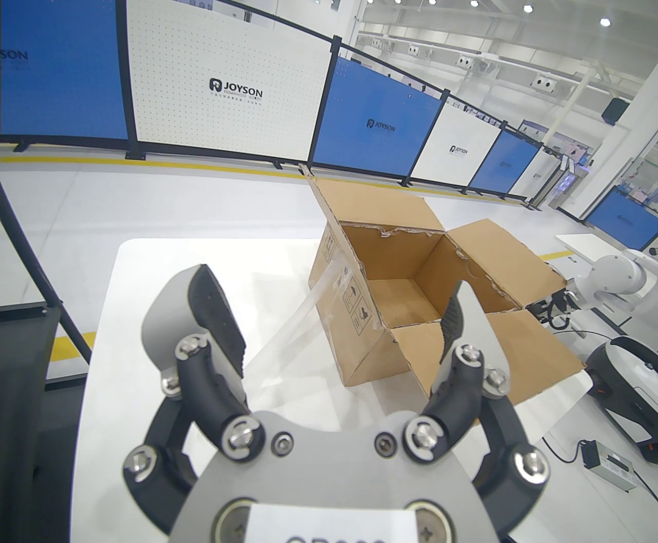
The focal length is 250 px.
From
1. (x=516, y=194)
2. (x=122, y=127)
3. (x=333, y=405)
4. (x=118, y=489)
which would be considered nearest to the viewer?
(x=118, y=489)

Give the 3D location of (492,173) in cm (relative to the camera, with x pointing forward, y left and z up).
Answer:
(387.8, -253.0, 158.6)

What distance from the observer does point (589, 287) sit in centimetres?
48.0

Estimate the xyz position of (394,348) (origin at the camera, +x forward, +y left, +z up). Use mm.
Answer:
(340, -83, -107)

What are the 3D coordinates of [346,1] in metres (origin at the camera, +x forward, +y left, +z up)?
(4.422, -0.210, 5.261)

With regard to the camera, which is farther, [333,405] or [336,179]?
[336,179]

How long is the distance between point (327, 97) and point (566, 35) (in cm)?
531.4

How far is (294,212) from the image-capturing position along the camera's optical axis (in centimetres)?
200.3

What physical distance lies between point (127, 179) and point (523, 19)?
6.992 meters

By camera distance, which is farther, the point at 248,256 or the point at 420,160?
the point at 420,160

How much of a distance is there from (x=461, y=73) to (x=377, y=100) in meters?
4.049

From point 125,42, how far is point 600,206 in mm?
7299

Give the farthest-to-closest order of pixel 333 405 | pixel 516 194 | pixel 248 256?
pixel 516 194 > pixel 248 256 > pixel 333 405

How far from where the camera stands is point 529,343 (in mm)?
337

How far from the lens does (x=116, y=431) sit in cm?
26.6

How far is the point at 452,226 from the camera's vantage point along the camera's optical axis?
2.789 meters

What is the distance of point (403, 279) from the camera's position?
2.083ft

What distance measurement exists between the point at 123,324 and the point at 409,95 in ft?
10.083

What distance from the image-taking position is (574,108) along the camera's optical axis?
168.71 inches

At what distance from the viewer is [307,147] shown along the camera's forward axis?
2455 millimetres

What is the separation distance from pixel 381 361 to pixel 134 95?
2.443 metres

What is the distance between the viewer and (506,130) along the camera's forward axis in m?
3.353
